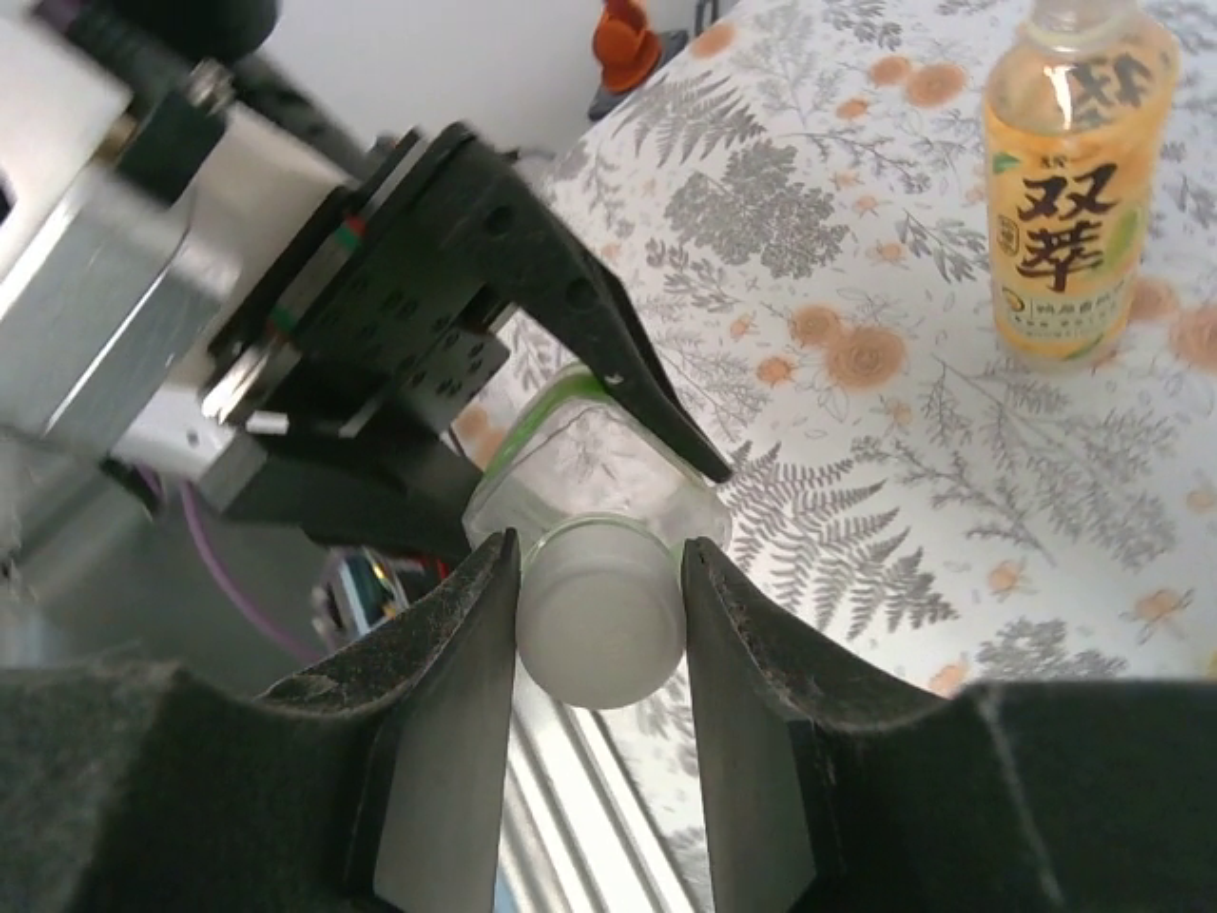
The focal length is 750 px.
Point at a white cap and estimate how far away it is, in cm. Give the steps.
Position in the image: (601, 607)
Endpoints: (600, 522), (600, 708)
Span in the image = 708 - 522 = 186 px
True span ≈ 3.4 cm
Depth = focal length * true span / span in the image = 750 * 3.4 / 186 = 13.7 cm
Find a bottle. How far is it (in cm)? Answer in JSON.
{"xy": [1079, 94], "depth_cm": 26.0}
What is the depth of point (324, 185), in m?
0.15
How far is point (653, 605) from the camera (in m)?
0.13
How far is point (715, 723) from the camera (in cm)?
10.2
